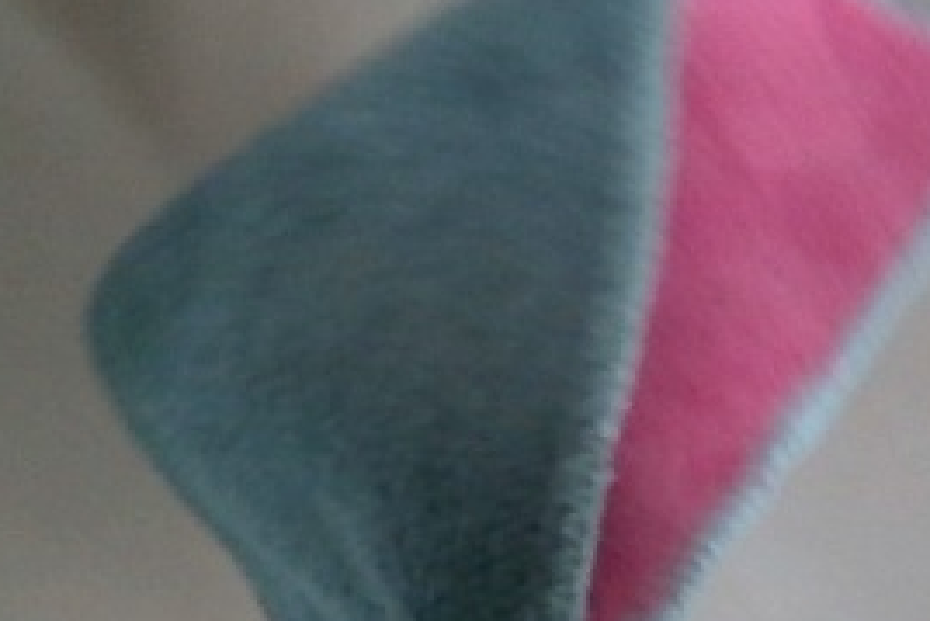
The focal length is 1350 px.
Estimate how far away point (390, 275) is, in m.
0.18
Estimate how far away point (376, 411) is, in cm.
17.0
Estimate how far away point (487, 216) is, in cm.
18.6
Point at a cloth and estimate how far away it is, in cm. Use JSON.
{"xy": [497, 331], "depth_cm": 17.4}
